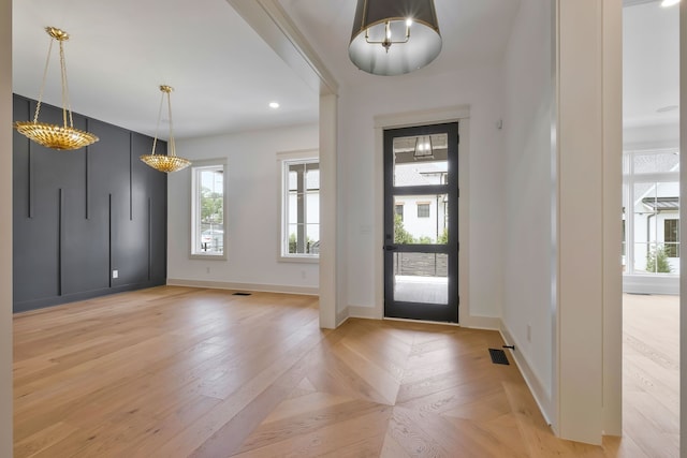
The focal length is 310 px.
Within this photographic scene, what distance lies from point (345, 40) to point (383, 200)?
5.56 ft

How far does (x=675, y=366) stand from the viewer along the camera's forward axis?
2.38m

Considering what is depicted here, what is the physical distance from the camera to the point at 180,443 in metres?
1.56

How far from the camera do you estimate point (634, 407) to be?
6.13 ft

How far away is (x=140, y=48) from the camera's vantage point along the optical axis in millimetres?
3078

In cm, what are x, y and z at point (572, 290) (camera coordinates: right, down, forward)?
(114, 30, 154)

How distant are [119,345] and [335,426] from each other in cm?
239

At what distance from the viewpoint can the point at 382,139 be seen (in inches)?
146

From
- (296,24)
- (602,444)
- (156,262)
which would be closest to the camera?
(602,444)

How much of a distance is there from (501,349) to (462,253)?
103cm

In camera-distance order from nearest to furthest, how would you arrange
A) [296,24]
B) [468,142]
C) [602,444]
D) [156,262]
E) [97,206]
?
1. [602,444]
2. [296,24]
3. [468,142]
4. [97,206]
5. [156,262]

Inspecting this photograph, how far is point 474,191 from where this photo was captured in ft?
11.1

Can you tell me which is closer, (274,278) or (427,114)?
(427,114)

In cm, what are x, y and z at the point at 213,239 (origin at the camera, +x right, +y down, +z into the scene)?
(-258, 21, 610)

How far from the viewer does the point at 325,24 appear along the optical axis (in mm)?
2629

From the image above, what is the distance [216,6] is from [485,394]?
3.52 meters

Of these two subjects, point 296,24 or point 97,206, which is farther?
point 97,206

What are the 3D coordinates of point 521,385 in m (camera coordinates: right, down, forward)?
(1.23, 1.08, 2.13)

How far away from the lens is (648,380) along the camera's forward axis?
2.19 meters

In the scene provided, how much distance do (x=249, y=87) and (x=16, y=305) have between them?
13.7ft

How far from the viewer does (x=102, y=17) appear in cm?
263

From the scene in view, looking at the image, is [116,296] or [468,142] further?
[116,296]

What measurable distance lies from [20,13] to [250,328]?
3423 millimetres
